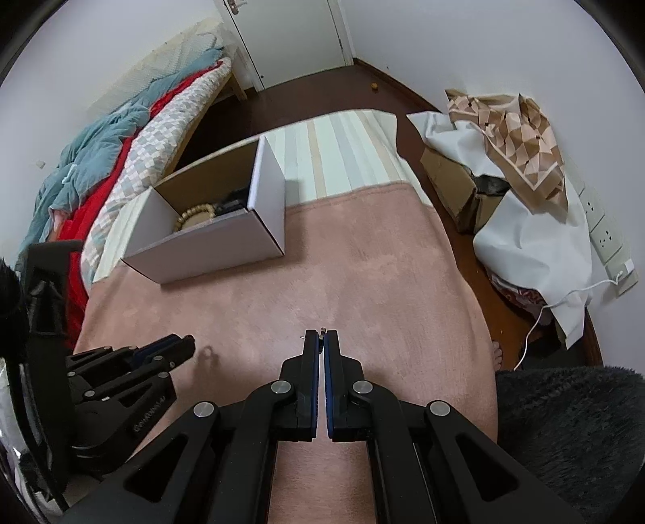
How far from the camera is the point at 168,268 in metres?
0.239

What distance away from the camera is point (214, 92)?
102.0cm

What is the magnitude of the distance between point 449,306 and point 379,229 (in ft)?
0.316

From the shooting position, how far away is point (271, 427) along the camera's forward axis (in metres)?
0.062

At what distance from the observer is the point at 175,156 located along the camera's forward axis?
2.097 ft

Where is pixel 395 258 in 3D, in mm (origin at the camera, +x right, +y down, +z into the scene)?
(65, -13, 211)

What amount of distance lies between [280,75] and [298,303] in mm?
2375

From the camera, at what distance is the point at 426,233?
214 mm

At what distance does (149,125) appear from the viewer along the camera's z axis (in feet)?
2.137

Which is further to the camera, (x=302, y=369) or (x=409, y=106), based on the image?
(x=409, y=106)

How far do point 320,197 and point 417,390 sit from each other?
0.214 m

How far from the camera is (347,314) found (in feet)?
0.650

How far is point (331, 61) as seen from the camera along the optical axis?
1.639 metres

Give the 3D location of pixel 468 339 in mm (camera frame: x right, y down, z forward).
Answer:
(115, 51, 164)

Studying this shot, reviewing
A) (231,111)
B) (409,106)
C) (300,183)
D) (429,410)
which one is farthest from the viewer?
(231,111)

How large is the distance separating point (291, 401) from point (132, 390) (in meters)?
0.099

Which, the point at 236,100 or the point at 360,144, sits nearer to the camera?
the point at 360,144

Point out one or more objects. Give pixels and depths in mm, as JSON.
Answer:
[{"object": "patterned fabric", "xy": [512, 141], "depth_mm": 437}, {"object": "striped mat", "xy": [343, 153], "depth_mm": 299}, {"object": "box", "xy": [217, 241], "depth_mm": 212}]
